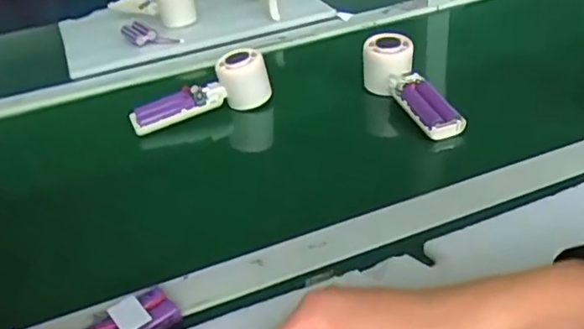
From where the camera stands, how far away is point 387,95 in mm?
680

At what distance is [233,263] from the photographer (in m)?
0.469

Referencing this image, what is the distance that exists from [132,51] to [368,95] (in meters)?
0.369

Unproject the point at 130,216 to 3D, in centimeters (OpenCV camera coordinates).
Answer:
(-18.8, 6.0, 68.9)

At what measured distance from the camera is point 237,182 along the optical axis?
2.383 feet

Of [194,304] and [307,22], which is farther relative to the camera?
[307,22]

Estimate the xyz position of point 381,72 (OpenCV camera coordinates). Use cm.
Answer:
(10.1, -10.4, 66.9)

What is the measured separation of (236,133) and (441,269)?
0.340m

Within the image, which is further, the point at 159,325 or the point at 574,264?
the point at 159,325

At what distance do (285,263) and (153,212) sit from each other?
0.922 ft

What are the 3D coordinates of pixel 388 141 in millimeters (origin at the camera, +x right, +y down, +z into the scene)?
(116, -28, 712)

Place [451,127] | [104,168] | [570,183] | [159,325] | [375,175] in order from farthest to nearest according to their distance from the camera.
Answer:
[375,175] > [104,168] > [451,127] > [570,183] > [159,325]

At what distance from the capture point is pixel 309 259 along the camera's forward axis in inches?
18.34

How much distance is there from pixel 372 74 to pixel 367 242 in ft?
0.877

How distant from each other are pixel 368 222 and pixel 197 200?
0.283m

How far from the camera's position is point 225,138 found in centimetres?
70.1

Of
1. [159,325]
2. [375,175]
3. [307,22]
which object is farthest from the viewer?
[307,22]

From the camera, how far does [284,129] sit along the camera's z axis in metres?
0.712

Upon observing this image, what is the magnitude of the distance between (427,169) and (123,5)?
0.565 m

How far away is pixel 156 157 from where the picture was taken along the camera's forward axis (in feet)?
2.218

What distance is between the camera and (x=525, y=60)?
2.425 ft

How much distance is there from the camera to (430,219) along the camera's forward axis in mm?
499
